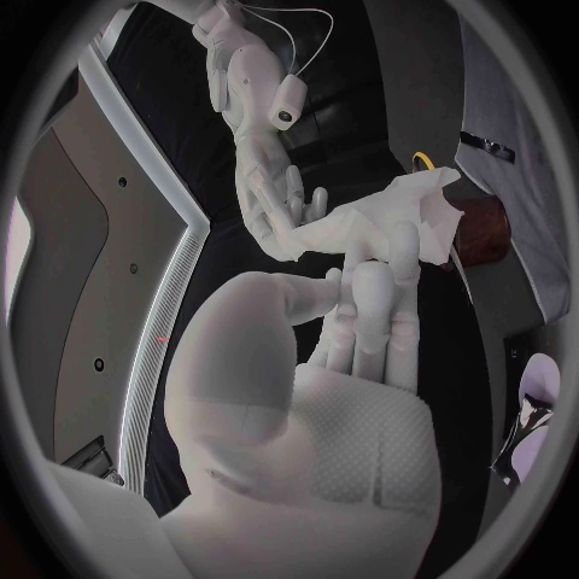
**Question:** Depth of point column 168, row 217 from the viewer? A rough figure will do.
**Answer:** 98 centimetres

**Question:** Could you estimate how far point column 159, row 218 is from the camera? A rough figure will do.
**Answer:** 92 centimetres

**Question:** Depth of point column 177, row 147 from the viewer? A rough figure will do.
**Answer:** 89 centimetres

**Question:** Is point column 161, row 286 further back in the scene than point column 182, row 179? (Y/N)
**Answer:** N

